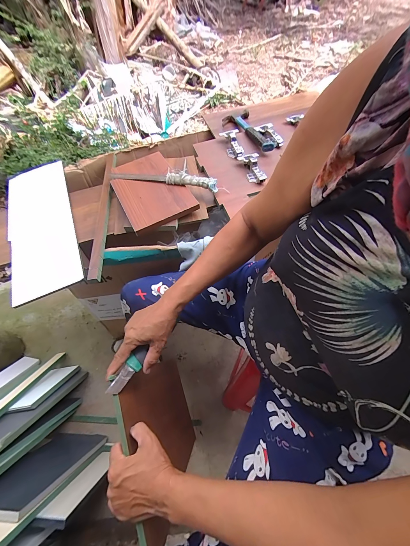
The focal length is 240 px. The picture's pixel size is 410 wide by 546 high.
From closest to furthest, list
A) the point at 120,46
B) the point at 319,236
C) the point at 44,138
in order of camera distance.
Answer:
the point at 319,236 < the point at 44,138 < the point at 120,46

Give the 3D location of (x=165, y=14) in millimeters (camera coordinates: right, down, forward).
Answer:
(-314, -2031, 1904)

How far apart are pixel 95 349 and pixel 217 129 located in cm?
93.1

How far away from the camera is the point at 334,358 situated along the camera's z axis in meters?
0.250

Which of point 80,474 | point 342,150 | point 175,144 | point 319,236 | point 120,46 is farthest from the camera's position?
point 120,46

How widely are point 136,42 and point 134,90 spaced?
71.5 cm

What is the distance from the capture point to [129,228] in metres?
0.583

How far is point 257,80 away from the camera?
202.6 cm

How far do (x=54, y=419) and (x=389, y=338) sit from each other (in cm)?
86.8

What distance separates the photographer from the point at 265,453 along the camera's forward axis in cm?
36.3

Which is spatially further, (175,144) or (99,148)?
(99,148)

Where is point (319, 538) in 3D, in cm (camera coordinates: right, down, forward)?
(10.4, 24.1, 22.0)

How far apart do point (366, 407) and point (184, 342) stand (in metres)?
0.807

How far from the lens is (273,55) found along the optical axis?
2121 mm

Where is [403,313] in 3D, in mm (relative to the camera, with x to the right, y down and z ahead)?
(156, 32, 190)

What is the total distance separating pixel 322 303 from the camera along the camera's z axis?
0.252 m

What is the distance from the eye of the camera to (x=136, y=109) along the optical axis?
1653 mm

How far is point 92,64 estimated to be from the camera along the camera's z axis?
5.345ft

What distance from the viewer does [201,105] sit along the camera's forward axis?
1.884 metres

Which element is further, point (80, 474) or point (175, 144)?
point (175, 144)

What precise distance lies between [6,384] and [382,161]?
1.088 meters

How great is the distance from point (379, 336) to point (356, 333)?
0.019 meters
